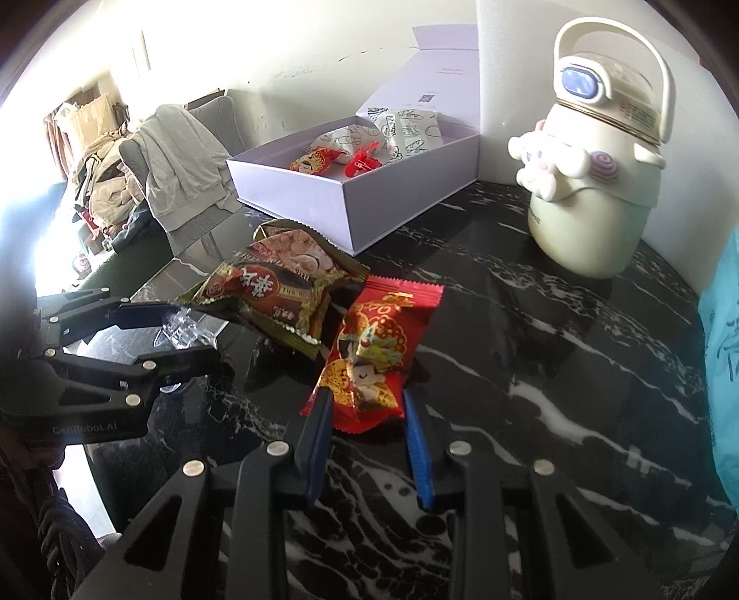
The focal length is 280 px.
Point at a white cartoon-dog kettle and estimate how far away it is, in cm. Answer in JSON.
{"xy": [594, 184], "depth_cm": 11.1}
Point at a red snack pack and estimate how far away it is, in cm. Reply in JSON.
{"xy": [365, 371], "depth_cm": 11.6}
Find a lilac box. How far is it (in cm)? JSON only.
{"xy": [358, 211], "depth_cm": 18.5}
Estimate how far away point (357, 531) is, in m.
0.093
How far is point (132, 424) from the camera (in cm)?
8.2
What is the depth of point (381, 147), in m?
0.283
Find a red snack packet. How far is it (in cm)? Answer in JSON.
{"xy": [319, 159], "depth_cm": 29.7}
